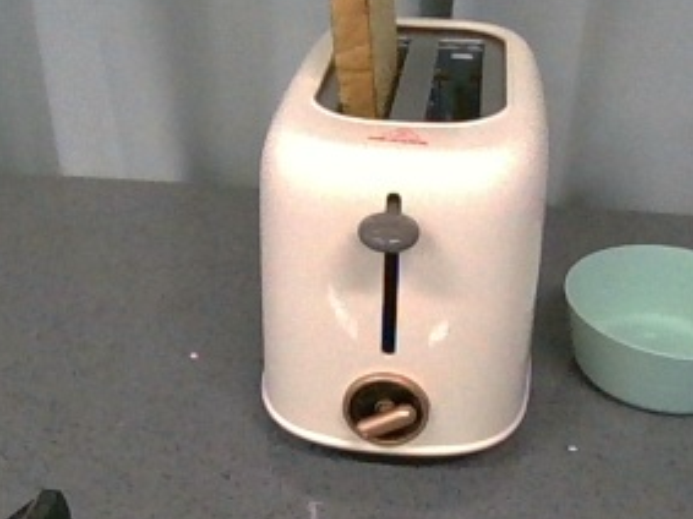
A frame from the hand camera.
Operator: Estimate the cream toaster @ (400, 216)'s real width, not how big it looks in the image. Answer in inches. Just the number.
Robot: 4.7
